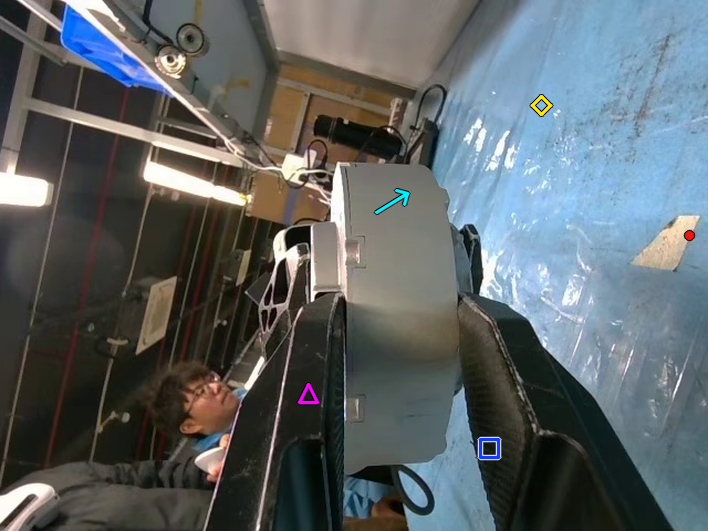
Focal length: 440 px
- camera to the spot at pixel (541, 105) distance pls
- Approximately 34.3 cm.
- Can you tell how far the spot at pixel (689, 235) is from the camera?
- Approximately 16.9 cm.
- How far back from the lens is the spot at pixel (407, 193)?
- Approximately 11.1 cm.
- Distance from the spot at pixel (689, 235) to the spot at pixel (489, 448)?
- Approximately 15.1 cm.
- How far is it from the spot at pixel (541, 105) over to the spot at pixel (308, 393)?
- Approximately 35.1 cm.
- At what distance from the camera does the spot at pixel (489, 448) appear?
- Approximately 7.5 cm.
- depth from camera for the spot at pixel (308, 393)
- Approximately 6.6 cm.
